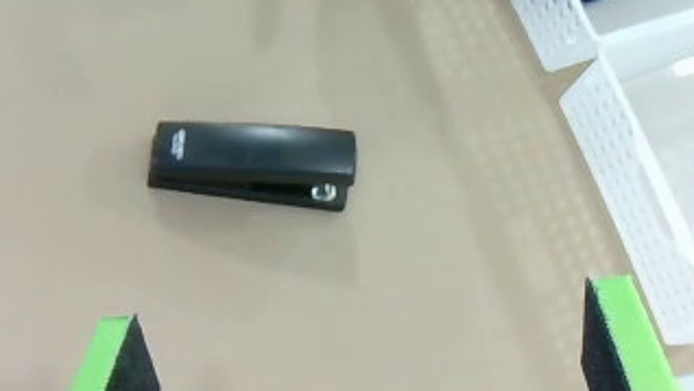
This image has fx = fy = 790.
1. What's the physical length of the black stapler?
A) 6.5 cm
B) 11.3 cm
B
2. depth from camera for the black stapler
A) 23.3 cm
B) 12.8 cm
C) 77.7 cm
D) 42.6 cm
D
